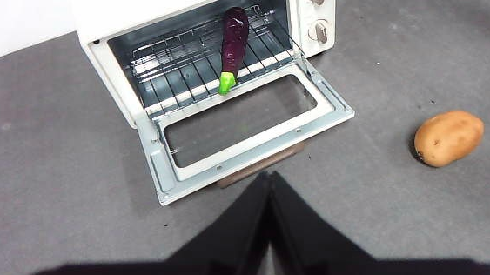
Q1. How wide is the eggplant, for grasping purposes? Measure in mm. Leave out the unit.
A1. 35

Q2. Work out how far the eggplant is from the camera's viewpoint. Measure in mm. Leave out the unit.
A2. 578

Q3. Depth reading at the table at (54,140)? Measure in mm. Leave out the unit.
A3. 656

